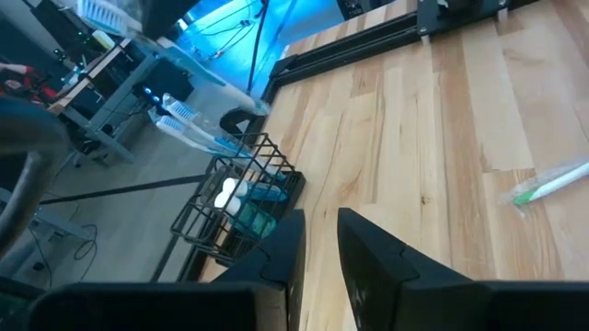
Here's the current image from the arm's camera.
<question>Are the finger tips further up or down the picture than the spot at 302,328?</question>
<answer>The finger tips are further up in the picture.</answer>
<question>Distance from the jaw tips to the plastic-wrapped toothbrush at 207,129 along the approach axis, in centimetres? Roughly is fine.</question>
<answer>The plastic-wrapped toothbrush at 207,129 is 26 cm ahead.</answer>
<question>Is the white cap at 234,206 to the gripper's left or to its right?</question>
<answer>The answer is left.</answer>
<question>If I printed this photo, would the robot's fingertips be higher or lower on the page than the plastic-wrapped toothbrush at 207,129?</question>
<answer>In the photo, the robot's fingertips appear lower than the plastic-wrapped toothbrush at 207,129.</answer>
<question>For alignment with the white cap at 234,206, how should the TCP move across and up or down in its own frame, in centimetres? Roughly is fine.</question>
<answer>Aligning the claw with the white cap at 234,206 in the end effector's frame takes 8 cm to the left and 10 cm down.</answer>
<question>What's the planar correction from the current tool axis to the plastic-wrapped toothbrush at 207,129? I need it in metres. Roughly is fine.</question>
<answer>You'd move 0.12 m to the left and 0.02 m down.</answer>
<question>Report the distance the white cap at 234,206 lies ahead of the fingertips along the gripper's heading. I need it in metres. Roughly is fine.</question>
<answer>Roughly 0.20 m ahead of the tips.</answer>
